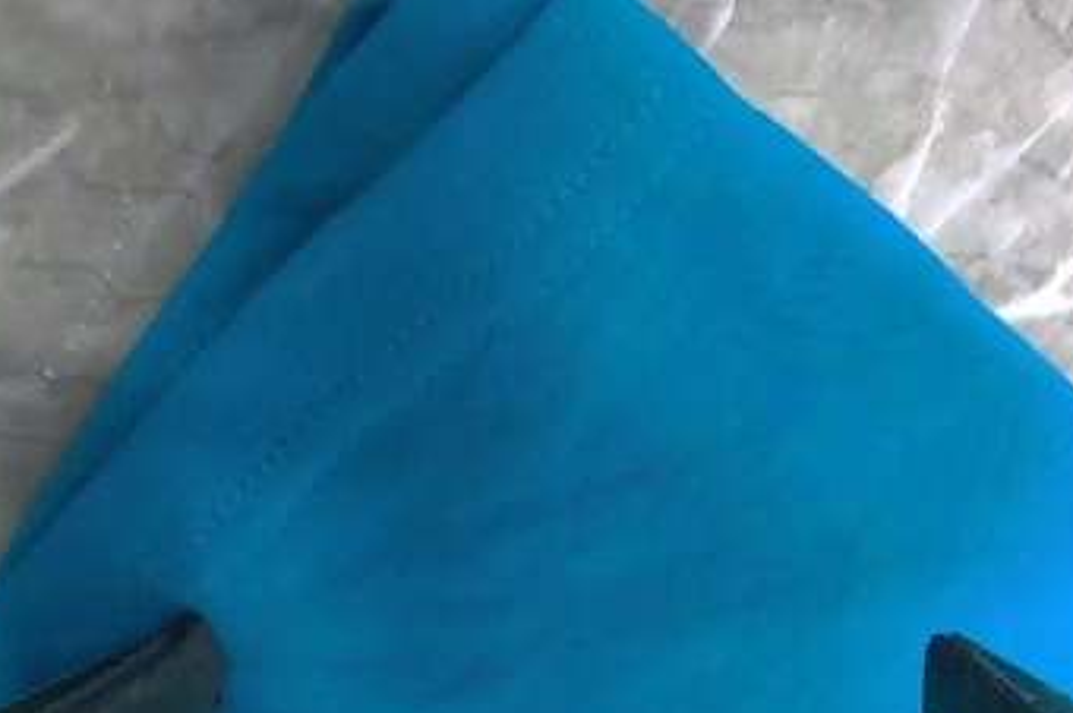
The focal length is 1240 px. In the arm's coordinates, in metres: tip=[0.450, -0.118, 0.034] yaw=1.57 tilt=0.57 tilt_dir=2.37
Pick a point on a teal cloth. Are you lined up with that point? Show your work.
Teal cloth: at (569, 452)
Going straight down, the gripper lands at: (516, 592)
Offset right in the picture ≈ 0.008 m
Offset up in the picture ≈ 0.019 m
Picture right, in the arm's axes = (cos(yaw), sin(yaw)) = (cos(1.57), sin(1.57)) = (0.001, 1.000)
Picture up, in the arm's axes = (-sin(yaw), cos(yaw)) = (-1.000, 0.001)
Move = offset right * picture right + offset up * picture up = 0.008 * (0.001, 1.000) + 0.019 * (-1.000, 0.001) = (-0.019, 0.008) m
New position = tip + move = (0.450, -0.118) + (-0.019, 0.008) = (0.431, -0.110) m
Length of the move = sqrt((-0.019)^2 + 0.008^2) = 0.021 m
Lined up (within 0.02 m)? 0.021 >= 0.02, so no
